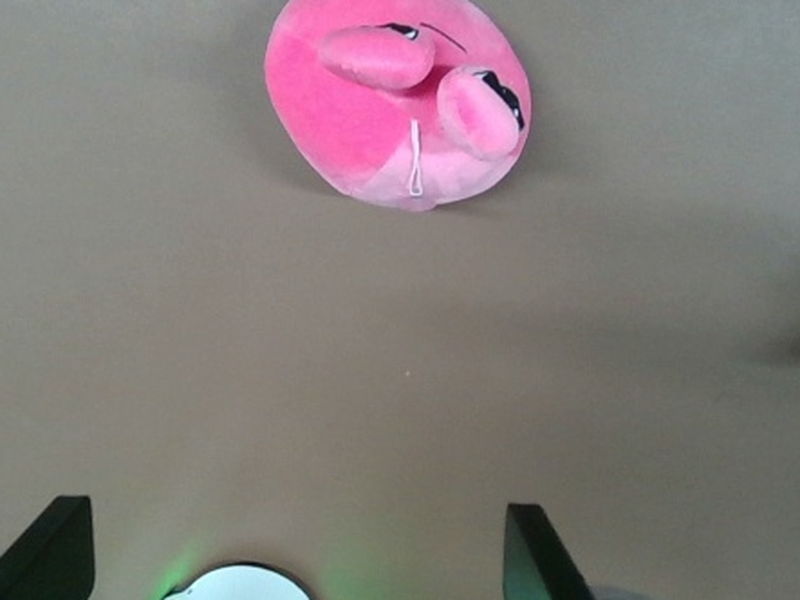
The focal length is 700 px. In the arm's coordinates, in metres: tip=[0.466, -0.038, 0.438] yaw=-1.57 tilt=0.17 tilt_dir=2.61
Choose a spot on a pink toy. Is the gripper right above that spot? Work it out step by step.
Pink toy: pixel (400, 89)
Spot straight below the gripper: (374, 235)
Gap right in the picture ≈ 0.022 m
Gap up in the picture ≈ 0.112 m
Picture right, in the arm's axes = (cos(yaw), sin(yaw)) = (cos(-1.57), sin(-1.57)) = (0.001, -1.000)
Picture up, in the arm's axes = (-sin(yaw), cos(yaw)) = (1.000, 0.001)
Move = gap right × picture right + gap up × picture up = 0.022 × (0.001, -1.000) + 0.112 × (1.000, 0.001) = (0.112, -0.022) m
Target = tip + move = (0.466, -0.038) + (0.112, -0.022) = (0.578, -0.060) m
Distance to move = √(0.112² + (-0.022)²) = 0.114 m
Lined up (within 0.02 m)? 0.114 ≥ 0.02, so no
